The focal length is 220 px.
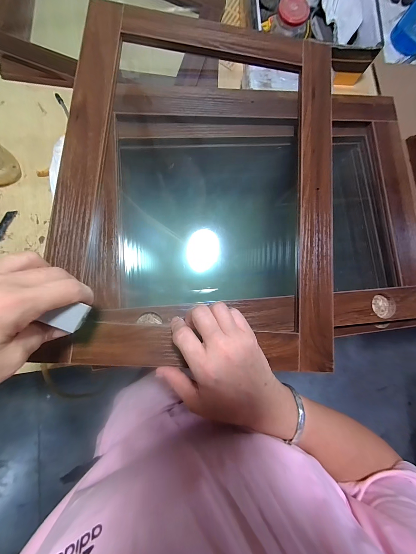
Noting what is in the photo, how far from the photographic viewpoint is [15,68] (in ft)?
1.601

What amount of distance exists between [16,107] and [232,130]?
521mm

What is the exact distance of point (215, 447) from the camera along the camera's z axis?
0.226 m

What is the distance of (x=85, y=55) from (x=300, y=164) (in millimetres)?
314

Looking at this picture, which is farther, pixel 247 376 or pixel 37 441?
pixel 37 441

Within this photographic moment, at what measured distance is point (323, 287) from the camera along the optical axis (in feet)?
0.890

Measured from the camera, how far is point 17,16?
1.587ft

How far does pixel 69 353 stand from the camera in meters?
0.243

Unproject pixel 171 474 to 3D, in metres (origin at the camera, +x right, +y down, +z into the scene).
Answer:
(-0.032, 0.182, 0.207)

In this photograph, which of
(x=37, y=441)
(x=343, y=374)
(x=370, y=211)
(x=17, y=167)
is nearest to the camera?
(x=370, y=211)

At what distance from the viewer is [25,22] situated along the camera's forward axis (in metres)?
0.492

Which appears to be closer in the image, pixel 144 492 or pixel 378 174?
pixel 144 492

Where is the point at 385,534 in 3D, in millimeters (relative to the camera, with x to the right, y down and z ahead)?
(155, 223, 190)

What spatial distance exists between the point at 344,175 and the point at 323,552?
1.546ft

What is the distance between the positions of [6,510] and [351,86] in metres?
2.394

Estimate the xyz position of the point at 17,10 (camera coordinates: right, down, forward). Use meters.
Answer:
(-0.421, -0.596, 0.484)

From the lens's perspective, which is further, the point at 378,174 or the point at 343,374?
the point at 343,374

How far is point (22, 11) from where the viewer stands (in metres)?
0.488

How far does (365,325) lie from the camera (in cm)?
30.6

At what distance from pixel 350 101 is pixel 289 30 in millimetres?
318

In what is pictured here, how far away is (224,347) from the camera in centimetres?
20.8

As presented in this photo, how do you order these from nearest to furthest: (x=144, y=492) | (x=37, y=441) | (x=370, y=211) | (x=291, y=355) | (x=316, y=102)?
(x=144, y=492)
(x=291, y=355)
(x=316, y=102)
(x=370, y=211)
(x=37, y=441)

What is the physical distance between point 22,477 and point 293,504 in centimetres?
178.6
